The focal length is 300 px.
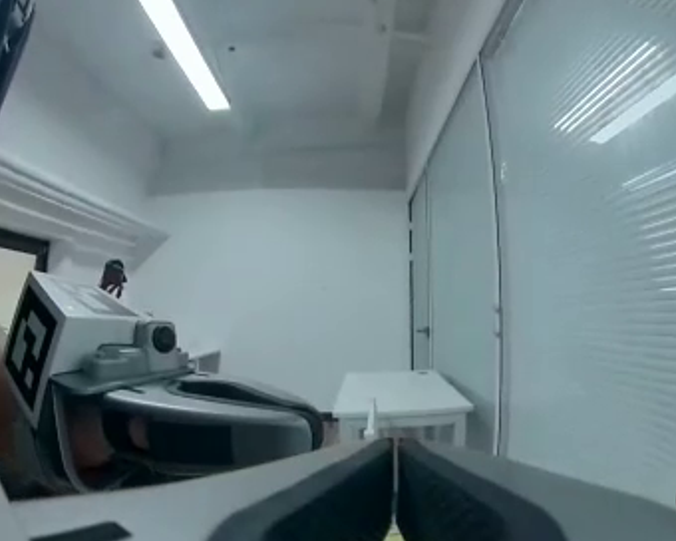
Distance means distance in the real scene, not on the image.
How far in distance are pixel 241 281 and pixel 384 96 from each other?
8.542 feet

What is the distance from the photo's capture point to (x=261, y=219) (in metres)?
3.38

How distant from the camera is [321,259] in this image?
3297 mm

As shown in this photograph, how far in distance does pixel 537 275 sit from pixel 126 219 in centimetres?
339.8

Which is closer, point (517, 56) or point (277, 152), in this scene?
point (517, 56)

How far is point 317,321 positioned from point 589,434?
2.85 meters

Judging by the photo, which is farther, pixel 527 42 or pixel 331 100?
pixel 331 100

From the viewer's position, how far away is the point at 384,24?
195.2cm

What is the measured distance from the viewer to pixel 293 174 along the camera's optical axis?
3402 millimetres

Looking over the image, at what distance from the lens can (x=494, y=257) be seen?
1126mm

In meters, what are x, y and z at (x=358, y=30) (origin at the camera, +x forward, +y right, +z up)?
(2.260, 0.104, 2.094)

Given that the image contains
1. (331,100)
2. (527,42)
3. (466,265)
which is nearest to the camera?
(527,42)

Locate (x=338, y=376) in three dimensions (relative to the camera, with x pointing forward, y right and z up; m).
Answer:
(3.166, -0.009, -1.161)

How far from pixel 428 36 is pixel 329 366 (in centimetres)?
321.9

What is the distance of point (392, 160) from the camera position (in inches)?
132.15

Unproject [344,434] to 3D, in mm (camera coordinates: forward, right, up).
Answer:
(1191, 12, -707)

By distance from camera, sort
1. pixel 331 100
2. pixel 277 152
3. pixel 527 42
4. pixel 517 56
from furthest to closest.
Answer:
1. pixel 277 152
2. pixel 331 100
3. pixel 517 56
4. pixel 527 42

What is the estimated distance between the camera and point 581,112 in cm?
58.6

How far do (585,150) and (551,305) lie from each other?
1.504 feet

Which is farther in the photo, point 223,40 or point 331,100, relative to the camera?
point 331,100

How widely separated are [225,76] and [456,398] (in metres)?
3.38

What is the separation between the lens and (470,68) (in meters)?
1.32

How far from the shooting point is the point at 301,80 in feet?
9.34
